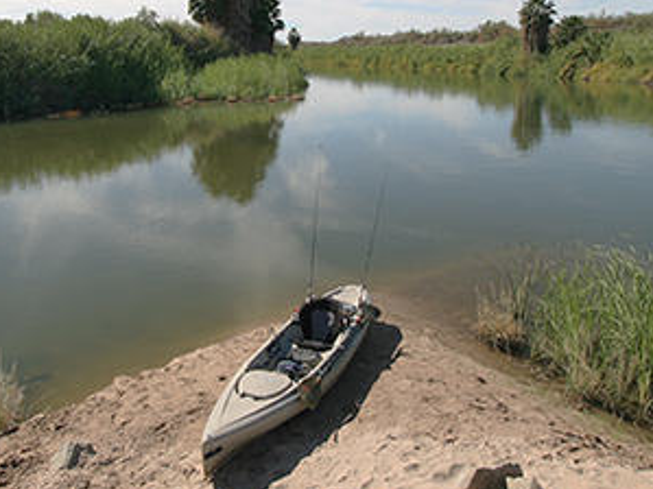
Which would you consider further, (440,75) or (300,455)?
(440,75)

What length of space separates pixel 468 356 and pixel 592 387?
115 cm

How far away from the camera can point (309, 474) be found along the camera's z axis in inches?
164

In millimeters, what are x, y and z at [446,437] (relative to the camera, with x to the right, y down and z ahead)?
(866, 1421, 4585)

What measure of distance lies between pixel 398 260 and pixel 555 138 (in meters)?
13.7

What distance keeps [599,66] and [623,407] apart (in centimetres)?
4504

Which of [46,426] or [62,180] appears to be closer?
[46,426]

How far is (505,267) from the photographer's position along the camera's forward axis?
8660 millimetres

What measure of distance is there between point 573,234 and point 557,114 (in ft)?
60.2

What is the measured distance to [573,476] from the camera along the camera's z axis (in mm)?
3926

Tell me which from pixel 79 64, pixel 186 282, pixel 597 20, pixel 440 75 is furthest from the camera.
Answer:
pixel 597 20

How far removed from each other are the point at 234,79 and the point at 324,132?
12426 mm

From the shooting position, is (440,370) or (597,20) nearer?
(440,370)

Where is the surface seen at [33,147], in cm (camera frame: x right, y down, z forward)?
(-999, -329, 1773)

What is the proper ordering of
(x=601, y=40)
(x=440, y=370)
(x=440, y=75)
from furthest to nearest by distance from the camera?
(x=440, y=75) → (x=601, y=40) → (x=440, y=370)

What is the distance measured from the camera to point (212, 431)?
155 inches

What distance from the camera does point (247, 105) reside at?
29.6m

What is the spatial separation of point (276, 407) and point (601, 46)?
1946 inches

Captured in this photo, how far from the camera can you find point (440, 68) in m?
65.1

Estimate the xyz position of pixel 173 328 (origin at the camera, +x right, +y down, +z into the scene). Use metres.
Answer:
(-1.84, 0.98, 6.64)

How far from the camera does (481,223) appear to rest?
10.7 metres

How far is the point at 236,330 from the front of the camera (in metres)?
6.67

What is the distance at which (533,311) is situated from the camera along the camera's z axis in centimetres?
696
